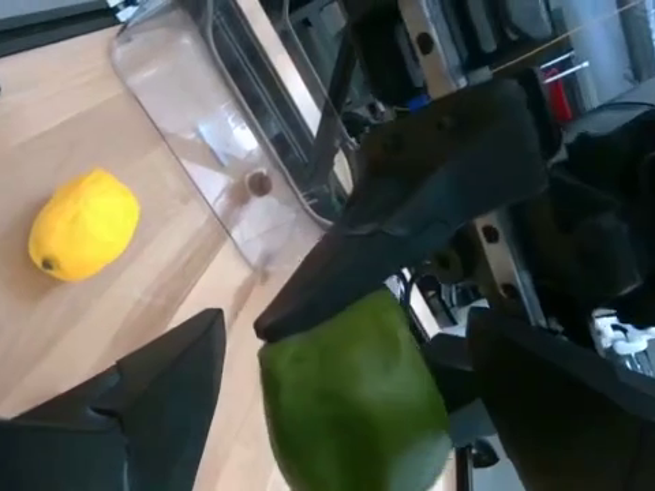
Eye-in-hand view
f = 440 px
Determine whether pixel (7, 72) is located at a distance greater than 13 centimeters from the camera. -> Yes.
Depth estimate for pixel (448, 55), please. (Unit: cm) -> Roughly 13.1 centimeters.
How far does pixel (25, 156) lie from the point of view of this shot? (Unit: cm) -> It's 24.1 centimeters away.
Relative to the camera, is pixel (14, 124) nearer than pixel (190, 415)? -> No.
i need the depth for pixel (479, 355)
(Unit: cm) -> Looks like 9.7 centimeters.
